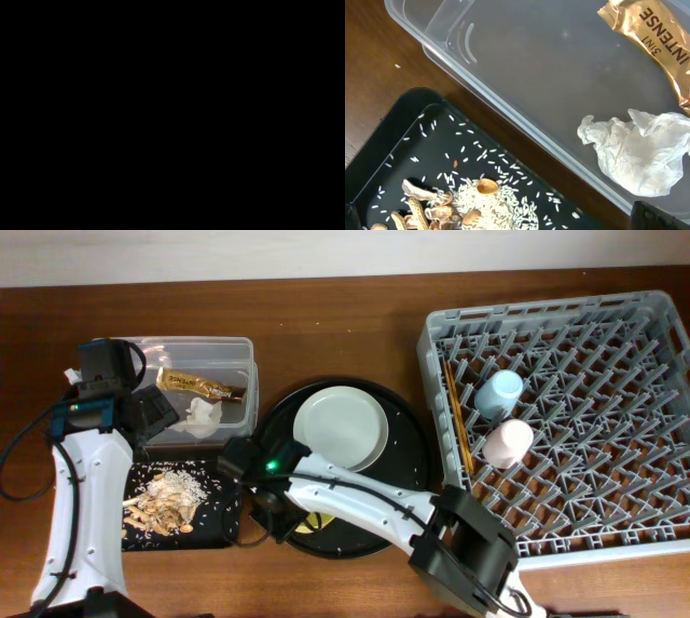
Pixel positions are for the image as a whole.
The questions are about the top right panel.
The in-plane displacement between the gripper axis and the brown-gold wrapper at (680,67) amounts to 15.1 cm to the right and 1.1 cm up.
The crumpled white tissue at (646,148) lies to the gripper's right.
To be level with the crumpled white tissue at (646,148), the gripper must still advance 10.1 cm.
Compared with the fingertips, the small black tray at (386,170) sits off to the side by 11.0 cm to the left.
